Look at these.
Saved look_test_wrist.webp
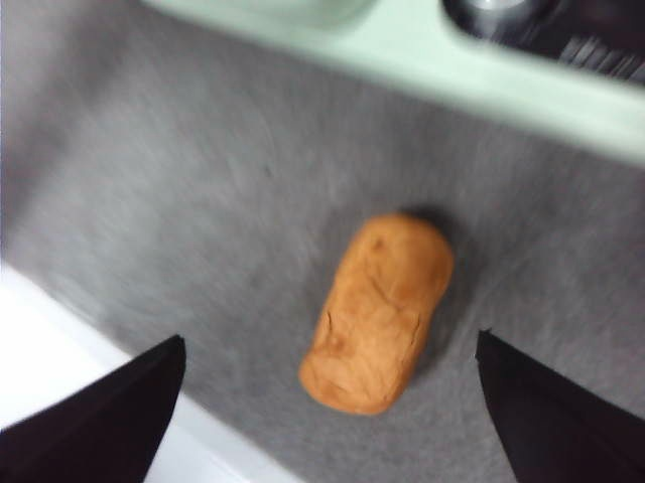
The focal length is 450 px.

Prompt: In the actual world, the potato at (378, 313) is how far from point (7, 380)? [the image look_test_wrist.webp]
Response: Between the potato at (378, 313) and point (7, 380), the distance is 301 millimetres.

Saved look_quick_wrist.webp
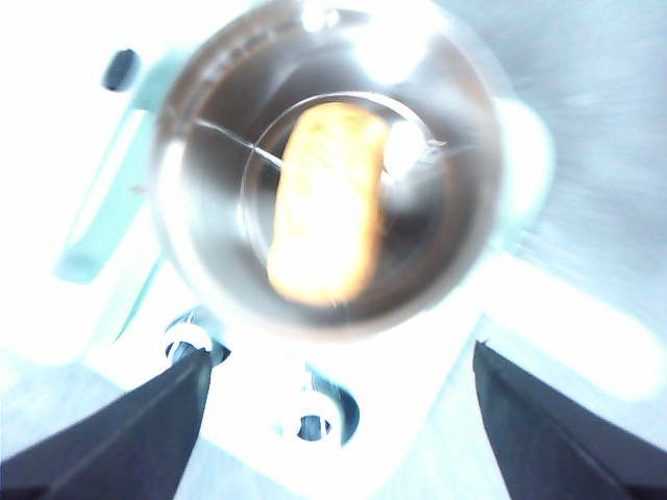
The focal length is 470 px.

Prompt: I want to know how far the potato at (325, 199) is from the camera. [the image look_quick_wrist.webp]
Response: In camera coordinates, the potato at (325, 199) has a depth of 201 millimetres.

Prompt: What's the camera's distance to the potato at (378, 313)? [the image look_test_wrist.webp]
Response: The distance between the lens and the potato at (378, 313) is 185 millimetres.

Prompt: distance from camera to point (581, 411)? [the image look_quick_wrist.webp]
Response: The camera is separated from point (581, 411) by 87 millimetres.

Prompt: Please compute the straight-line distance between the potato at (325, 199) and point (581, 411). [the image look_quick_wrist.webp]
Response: The Euclidean distance from the potato at (325, 199) to point (581, 411) measures 135 millimetres.

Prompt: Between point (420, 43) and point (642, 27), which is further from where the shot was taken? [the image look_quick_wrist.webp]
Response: Of point (642, 27) and point (420, 43), the more distant from the viewpoint is point (642, 27).

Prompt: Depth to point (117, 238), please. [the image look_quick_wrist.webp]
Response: The range from the camera to point (117, 238) is 269 millimetres.

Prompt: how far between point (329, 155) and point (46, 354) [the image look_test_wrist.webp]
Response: The distance of point (329, 155) from point (46, 354) is about 243 millimetres.

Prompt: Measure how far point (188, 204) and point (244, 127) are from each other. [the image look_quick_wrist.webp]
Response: A straight line from point (188, 204) to point (244, 127) would be 47 millimetres long.

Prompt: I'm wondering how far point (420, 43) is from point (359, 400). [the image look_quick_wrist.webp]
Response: The vector from point (359, 400) to point (420, 43) has a length of 198 millimetres.

